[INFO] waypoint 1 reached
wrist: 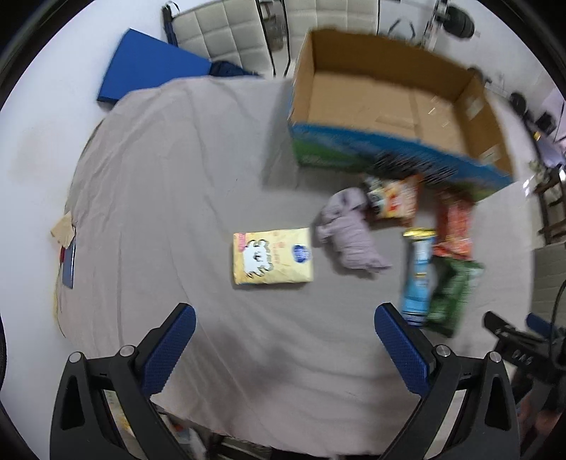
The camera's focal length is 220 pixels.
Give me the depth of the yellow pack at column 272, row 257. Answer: 26.5 cm
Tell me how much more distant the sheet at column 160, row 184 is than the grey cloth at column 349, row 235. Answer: 7.3 cm
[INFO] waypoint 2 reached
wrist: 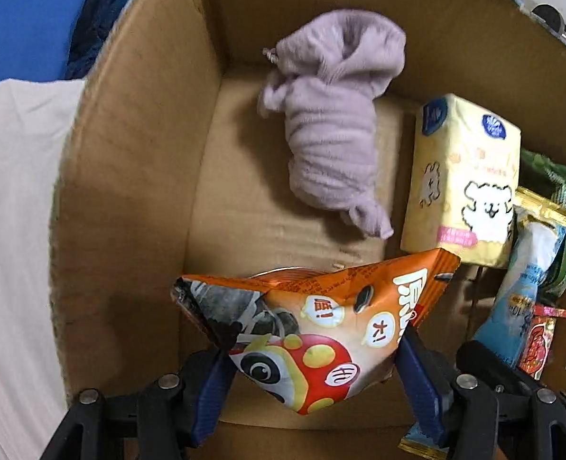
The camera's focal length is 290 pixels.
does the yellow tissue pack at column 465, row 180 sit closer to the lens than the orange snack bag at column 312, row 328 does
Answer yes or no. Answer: No
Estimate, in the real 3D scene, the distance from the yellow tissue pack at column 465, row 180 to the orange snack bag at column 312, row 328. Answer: 11.3 cm
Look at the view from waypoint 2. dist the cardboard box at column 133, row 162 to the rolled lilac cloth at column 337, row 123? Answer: 9.8 cm
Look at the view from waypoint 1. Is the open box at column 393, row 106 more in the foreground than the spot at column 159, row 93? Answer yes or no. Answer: Yes
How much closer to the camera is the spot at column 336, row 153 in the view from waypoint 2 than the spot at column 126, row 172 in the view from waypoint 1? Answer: 20.4 cm
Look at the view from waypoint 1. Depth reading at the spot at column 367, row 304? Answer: 26.5 cm
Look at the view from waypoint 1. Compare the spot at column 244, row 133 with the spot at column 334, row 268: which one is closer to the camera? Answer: The spot at column 334, row 268
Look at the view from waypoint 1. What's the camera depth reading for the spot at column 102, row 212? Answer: 34.4 cm
